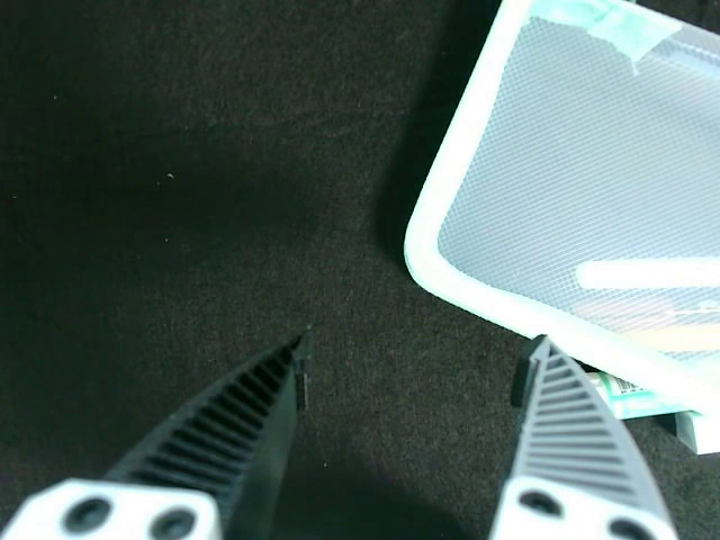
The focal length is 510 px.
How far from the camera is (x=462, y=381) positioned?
216 mm

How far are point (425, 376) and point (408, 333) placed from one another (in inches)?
0.79

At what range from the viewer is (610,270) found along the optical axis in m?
0.20

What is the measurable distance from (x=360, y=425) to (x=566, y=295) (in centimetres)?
10.2

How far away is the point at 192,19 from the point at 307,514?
215 mm

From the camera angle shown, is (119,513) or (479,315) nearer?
(119,513)

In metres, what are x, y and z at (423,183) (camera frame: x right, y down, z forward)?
(0.031, -0.032, 0.206)

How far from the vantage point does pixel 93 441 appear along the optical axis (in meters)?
0.23

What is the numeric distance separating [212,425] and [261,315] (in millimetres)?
123

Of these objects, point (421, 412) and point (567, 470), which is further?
point (421, 412)

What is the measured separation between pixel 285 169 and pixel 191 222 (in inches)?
1.80

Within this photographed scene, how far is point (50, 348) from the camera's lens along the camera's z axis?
22.9 centimetres

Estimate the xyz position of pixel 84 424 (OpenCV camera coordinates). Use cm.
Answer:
(-11.9, 7.3, 23.4)

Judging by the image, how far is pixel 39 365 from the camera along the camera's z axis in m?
0.23

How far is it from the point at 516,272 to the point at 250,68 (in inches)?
5.25

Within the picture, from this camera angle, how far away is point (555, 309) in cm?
19.2

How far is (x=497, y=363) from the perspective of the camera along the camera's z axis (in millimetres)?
214

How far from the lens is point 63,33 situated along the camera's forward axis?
0.21m

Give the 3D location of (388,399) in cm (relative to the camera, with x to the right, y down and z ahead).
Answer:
(1.8, 5.9, 22.0)

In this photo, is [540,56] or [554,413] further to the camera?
[540,56]

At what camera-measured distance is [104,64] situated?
0.21 metres
